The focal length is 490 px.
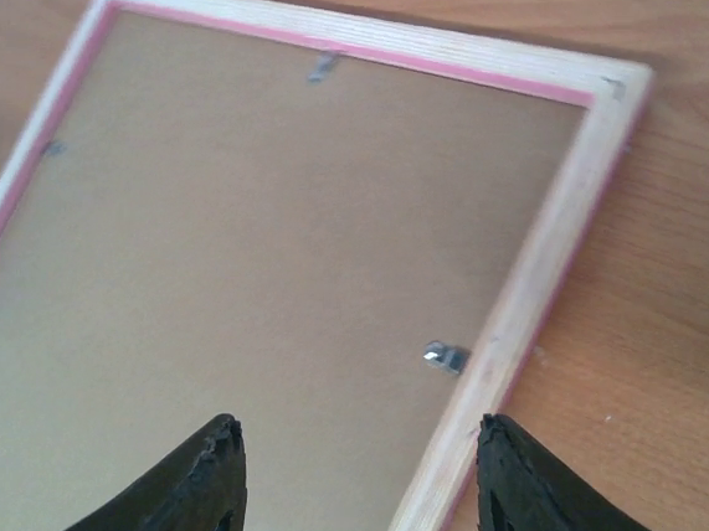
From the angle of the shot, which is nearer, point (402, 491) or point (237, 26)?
point (402, 491)

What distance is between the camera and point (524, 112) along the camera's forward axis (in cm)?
20.3

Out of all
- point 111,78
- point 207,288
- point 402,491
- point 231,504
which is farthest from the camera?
point 111,78

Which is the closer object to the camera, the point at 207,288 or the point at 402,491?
the point at 402,491

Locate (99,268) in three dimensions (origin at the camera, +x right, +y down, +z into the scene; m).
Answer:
(-0.148, 0.002, 0.281)

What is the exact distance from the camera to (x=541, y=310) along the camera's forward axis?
0.182 m

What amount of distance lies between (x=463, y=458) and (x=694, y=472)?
73 mm

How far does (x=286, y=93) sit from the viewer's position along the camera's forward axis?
257 millimetres

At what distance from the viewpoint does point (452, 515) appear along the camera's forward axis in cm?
17.7

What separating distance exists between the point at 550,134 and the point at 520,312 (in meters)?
0.074

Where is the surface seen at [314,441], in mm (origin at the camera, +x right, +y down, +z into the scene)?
(-17, 74, 204)

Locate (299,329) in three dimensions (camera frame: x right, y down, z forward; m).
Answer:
(-0.025, 0.029, 0.220)

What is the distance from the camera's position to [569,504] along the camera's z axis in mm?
59

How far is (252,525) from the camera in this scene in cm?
20.6

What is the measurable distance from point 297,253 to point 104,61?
0.719ft

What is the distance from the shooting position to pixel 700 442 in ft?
0.504

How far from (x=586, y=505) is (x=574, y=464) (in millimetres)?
123

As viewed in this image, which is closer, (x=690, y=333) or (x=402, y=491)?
(x=690, y=333)

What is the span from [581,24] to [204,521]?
0.225 metres

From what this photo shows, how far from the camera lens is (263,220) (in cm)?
24.3

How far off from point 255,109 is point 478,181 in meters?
0.131

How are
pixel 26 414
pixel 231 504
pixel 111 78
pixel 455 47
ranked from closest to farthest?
pixel 231 504, pixel 455 47, pixel 26 414, pixel 111 78

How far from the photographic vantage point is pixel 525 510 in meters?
0.066
